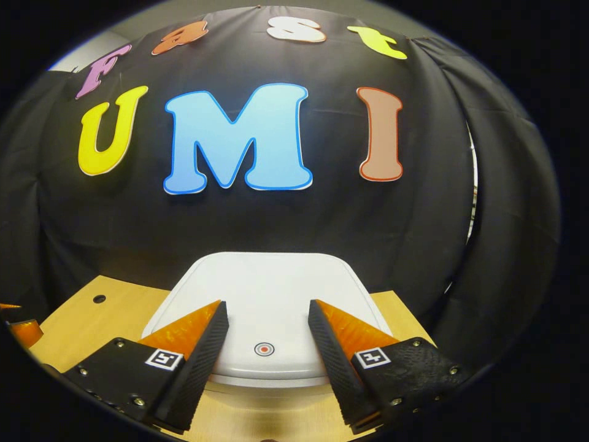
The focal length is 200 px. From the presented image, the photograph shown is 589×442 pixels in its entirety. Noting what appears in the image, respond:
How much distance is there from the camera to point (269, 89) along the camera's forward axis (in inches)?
14.18

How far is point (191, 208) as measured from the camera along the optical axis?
1.368 feet

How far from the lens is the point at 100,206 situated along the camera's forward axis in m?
0.367

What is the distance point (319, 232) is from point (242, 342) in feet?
1.263

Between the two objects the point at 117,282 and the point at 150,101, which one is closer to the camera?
the point at 150,101

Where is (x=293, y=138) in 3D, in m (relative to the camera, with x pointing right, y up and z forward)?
(0.003, 0.206, 0.398)

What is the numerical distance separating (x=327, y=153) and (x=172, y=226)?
1.411 ft

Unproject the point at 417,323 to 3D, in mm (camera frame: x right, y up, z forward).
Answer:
(368, -319, 404)

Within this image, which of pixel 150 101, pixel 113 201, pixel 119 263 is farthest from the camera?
pixel 119 263

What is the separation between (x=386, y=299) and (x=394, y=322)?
12.7cm

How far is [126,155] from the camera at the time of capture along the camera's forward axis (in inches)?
13.76

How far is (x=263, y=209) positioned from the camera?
0.441m

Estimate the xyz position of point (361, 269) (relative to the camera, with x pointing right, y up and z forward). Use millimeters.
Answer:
(202, -158, 540)

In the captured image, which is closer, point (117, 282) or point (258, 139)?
point (258, 139)

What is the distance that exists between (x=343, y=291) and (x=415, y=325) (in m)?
0.440

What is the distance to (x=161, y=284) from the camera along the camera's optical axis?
0.469 m

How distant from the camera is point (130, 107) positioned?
303 mm

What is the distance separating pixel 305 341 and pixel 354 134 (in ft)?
1.554

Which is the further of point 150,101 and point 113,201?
point 113,201

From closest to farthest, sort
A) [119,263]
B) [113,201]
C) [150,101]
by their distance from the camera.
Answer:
[150,101] < [113,201] < [119,263]

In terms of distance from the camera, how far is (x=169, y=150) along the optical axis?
0.371 meters

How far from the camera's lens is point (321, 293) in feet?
0.619

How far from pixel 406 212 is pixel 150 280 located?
810 mm
